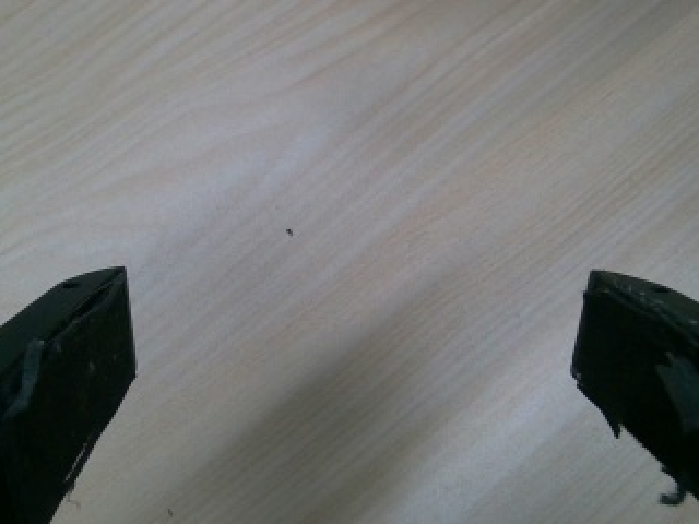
**Question:** I want to know how far the spot at pixel [514, 293] is from the camera. Tell me briefly.
**Answer:** Estimated at 15.9 centimeters.

**Question:** How much more distant than the spot at pixel [245, 394] is the spot at pixel [119, 29]? Tell me briefly.
**Answer:** It's 3.1 centimeters farther away.

**Question:** how far is it the spot at pixel [693, 444] to the spot at pixel [119, 29]
Tell me briefly.
**Answer:** roughly 20.7 centimeters

